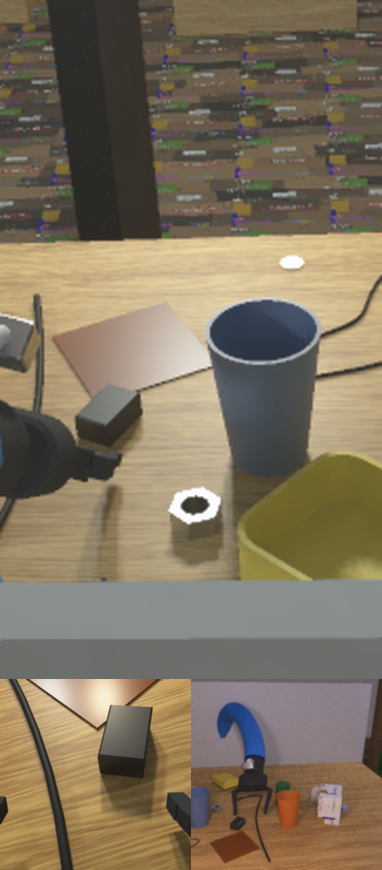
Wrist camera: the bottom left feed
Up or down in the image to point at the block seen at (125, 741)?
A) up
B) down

A) up

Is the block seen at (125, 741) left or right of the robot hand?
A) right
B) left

A) right

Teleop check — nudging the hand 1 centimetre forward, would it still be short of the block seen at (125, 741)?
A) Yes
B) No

A) Yes

